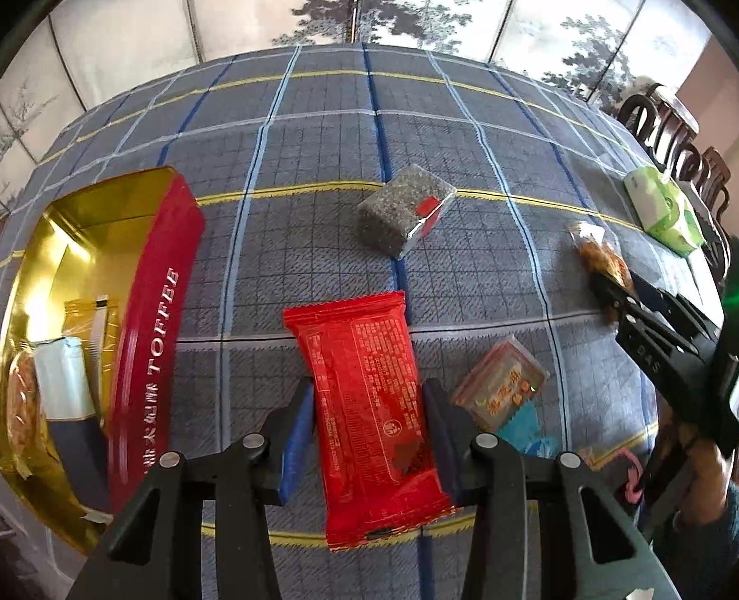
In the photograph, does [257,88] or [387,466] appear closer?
[387,466]

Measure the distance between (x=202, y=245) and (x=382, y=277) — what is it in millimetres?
122

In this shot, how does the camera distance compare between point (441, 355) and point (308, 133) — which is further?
point (308, 133)

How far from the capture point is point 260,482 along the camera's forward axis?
0.198ft

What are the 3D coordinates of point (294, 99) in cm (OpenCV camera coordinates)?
(-7.8, -21.1, 24.8)

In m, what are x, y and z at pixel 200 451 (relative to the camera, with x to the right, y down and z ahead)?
(-0.092, 0.081, 0.123)

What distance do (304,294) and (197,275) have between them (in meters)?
0.073

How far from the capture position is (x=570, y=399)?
0.499 feet

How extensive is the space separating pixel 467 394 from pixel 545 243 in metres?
0.146

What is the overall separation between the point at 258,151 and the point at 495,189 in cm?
20.0

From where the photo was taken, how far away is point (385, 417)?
10.5 cm

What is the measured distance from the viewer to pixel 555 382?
15.6 centimetres

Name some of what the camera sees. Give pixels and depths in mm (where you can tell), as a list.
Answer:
- grey seed bar (405, 214): 160 mm
- red snack packet (366, 416): 104 mm
- open red TOFFEE tin (153, 349): 119 mm
- checked tablecloth (324, 145): 217 mm
- clear orange-labelled sweet (500, 387)

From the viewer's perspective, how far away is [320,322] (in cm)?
12.1

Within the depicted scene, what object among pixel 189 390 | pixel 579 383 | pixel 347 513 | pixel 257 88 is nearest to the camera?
pixel 347 513

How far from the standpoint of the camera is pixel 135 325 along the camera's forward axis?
10.5 cm

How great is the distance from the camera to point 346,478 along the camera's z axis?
9.5 cm

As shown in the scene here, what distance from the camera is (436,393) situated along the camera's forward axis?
10.0 cm
